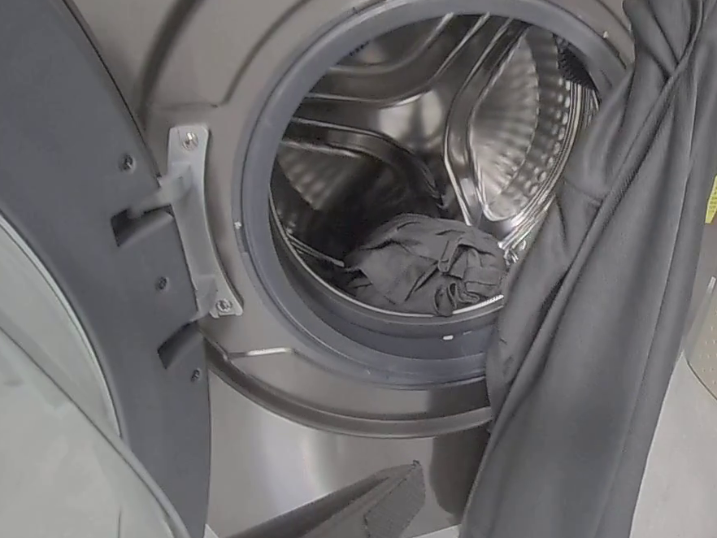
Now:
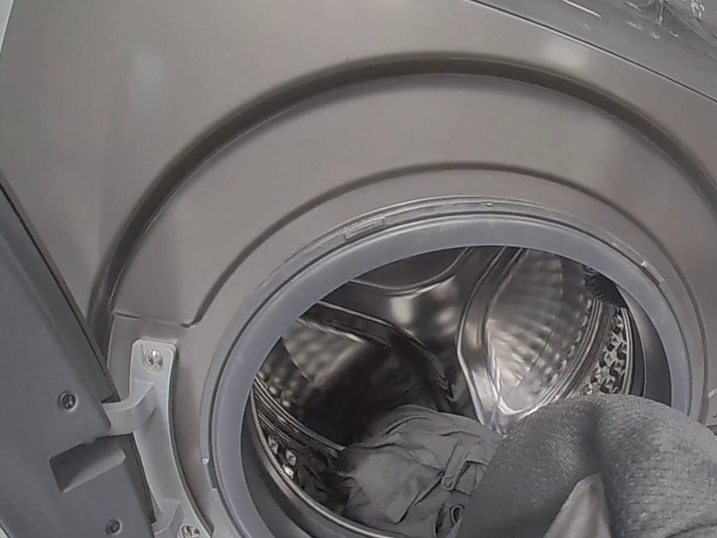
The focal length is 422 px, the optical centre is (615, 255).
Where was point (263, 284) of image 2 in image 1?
[286, 58]
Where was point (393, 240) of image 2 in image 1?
[392, 12]
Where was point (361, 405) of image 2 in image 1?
[359, 220]
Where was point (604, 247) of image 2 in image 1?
[571, 18]
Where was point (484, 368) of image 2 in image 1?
[469, 178]
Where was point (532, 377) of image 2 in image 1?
[513, 188]
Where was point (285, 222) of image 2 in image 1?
[302, 5]
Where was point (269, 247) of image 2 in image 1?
[289, 27]
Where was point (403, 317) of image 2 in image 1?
[394, 131]
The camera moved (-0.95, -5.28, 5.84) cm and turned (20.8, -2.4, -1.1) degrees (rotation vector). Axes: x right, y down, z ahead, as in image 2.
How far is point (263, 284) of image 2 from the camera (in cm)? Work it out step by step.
Match in image 1: (286, 58)
Lens distortion: too large to triangulate
Depth by eye ≈ 16.1 cm
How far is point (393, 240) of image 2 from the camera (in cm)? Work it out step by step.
Match in image 1: (392, 12)
Lens distortion: too large to triangulate
Depth by eye ≈ 18.6 cm
